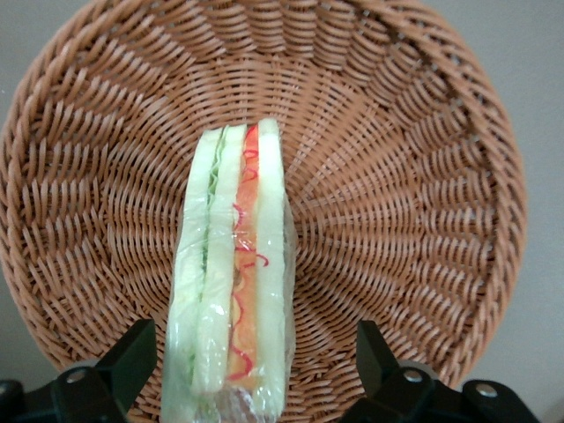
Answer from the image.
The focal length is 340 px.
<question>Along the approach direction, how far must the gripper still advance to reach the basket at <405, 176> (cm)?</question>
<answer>About 6.8 cm.</answer>
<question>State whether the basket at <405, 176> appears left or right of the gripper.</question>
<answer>Pretty sure it's right.</answer>
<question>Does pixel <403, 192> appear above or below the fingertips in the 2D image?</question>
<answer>Pixel <403, 192> appears above the fingertips in the 2D image.</answer>
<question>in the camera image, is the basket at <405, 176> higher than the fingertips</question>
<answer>Yes.</answer>
